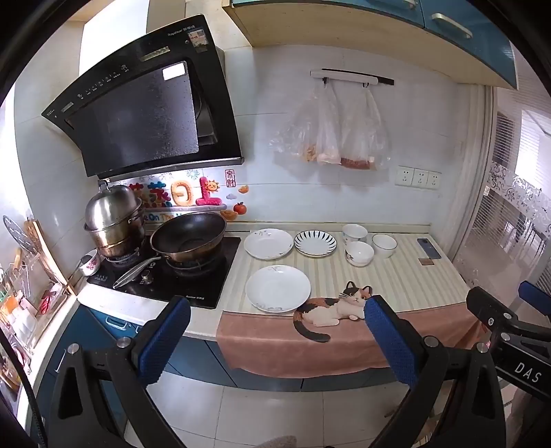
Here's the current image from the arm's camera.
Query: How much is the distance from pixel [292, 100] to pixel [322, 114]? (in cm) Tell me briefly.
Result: Measured in 3D, the distance from pixel [292, 100] to pixel [322, 114] is 13.4 centimetres.
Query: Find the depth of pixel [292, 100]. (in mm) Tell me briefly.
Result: Pixel [292, 100] has a depth from the camera of 687 millimetres.
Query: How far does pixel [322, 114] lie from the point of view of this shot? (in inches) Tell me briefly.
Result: Pixel [322, 114] lies at roughly 26.0 inches from the camera.
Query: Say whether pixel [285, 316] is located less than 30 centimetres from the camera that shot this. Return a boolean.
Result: false
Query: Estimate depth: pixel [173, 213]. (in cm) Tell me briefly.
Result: The distance between the lens and pixel [173, 213] is 100.1 centimetres.
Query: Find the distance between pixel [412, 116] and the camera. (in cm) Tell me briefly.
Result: The depth of pixel [412, 116] is 65.9 centimetres.
